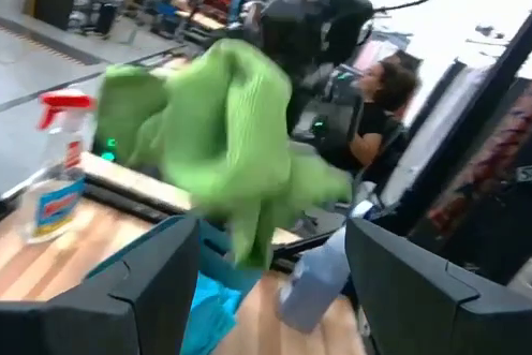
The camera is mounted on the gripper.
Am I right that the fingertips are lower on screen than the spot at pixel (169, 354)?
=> No.
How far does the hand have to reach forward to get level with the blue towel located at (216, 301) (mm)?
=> 299 millimetres or so.
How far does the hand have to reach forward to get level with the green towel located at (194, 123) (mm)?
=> 153 millimetres or so.
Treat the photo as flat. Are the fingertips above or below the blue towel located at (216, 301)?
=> The fingertips appear above the blue towel located at (216, 301) in the photo.
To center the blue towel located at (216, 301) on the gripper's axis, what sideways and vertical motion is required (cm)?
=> The gripper should go 5.3 centimetres to the left and 27.8 centimetres down.
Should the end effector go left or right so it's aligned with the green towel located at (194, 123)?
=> Left, I think.
